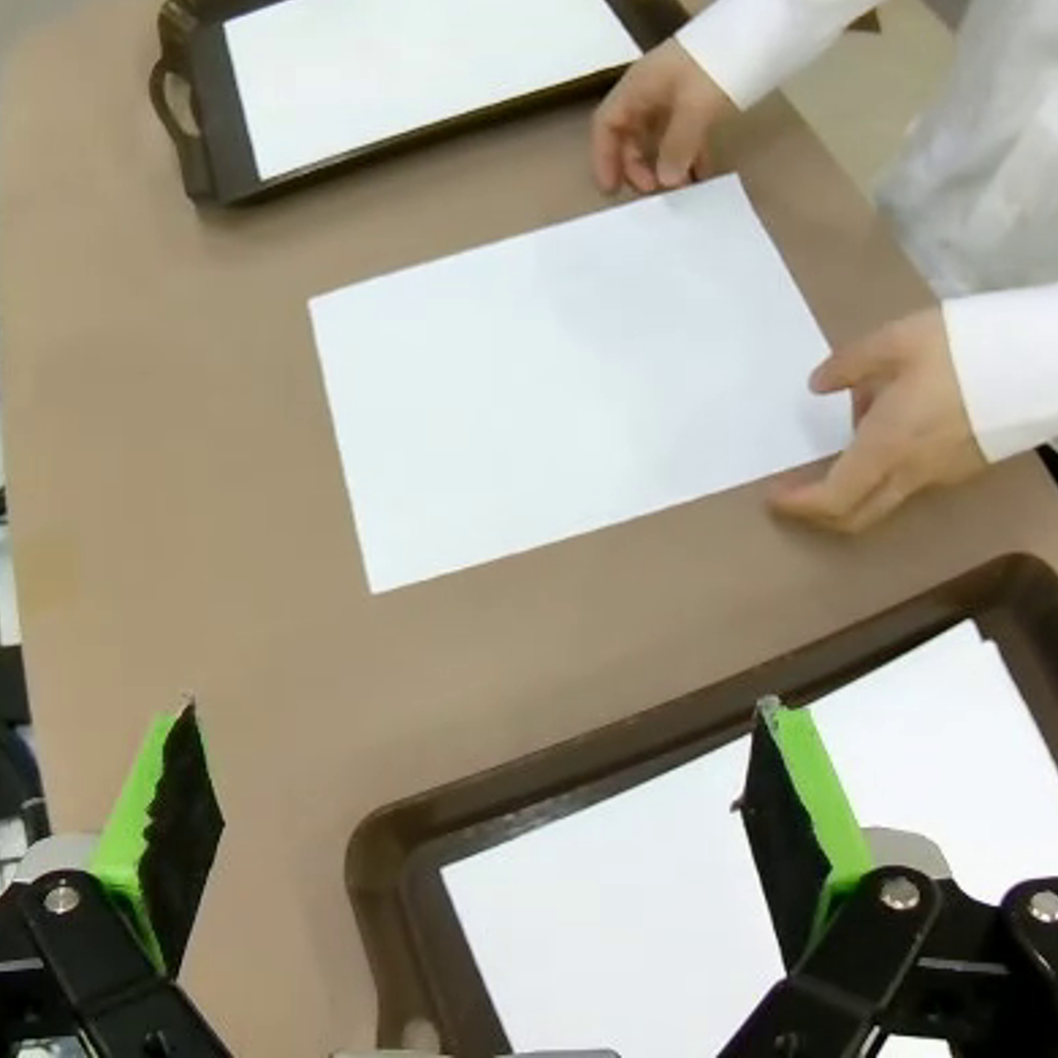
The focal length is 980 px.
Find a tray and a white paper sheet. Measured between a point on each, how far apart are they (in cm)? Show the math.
Tray: pixel (193, 93), depth ≈ 73.6 cm
White paper sheet: pixel (562, 381), depth ≈ 57.1 cm
Gap across the image ≈ 37.1 cm
Depth gap = 73.6 - 57.1 = 16.5 cm
Total distance = √(gap across the image² + depth gap²) = √(37.1² + 16.5²) = 40.6 cm
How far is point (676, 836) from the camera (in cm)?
43.7
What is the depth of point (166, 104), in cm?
71.2
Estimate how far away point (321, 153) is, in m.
0.682
